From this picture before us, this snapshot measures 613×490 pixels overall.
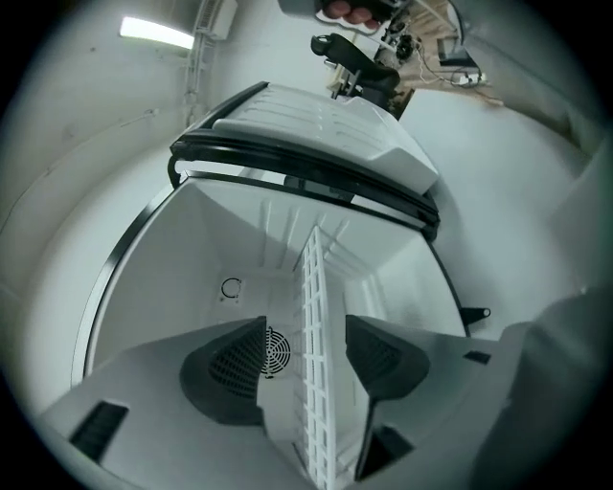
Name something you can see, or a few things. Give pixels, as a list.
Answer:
- shelf (311, 315)

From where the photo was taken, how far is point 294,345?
250mm

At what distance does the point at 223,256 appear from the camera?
277 mm

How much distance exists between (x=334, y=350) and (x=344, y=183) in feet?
1.03

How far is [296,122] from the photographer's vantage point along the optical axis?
206 mm

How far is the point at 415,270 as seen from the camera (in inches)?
9.34

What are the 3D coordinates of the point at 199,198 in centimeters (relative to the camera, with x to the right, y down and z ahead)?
(-14.6, -6.3, 16.5)

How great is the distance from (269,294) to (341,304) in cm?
16.6

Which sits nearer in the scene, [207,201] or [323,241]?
[207,201]

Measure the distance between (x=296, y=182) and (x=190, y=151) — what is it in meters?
0.14

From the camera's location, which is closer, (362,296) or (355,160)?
(355,160)

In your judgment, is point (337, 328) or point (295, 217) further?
point (337, 328)

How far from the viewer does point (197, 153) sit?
12.9 centimetres

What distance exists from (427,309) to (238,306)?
1.167 ft

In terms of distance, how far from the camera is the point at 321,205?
7.76 inches

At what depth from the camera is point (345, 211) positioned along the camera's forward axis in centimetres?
20.6

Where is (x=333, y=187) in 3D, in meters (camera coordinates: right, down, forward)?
(0.035, -0.076, 0.182)

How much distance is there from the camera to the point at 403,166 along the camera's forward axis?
18.3 cm
